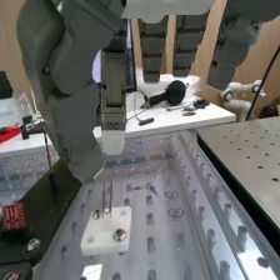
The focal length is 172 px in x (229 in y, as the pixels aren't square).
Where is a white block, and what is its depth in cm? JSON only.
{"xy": [100, 241], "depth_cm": 13.8}
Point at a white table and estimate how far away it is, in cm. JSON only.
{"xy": [164, 120], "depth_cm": 70.8}
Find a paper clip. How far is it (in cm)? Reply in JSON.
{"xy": [108, 199], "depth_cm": 19.6}
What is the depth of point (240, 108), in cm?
235.6
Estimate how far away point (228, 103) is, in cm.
233.1
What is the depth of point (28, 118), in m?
1.02
